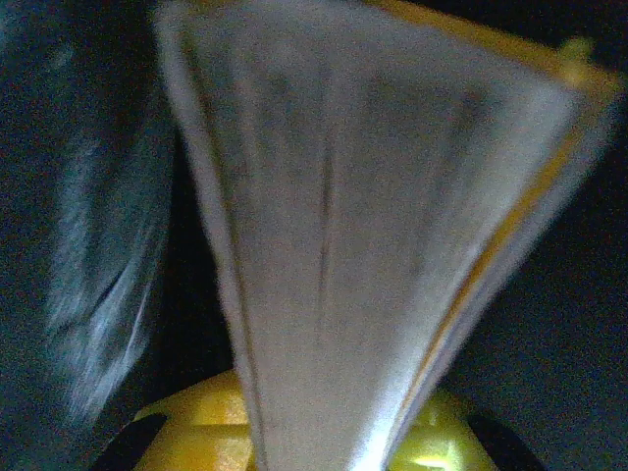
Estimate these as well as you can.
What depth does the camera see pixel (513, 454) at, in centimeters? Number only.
5.4
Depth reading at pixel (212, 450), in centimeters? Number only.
6.0
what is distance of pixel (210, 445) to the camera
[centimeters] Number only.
6.0
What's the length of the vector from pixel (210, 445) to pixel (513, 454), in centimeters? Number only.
4.5
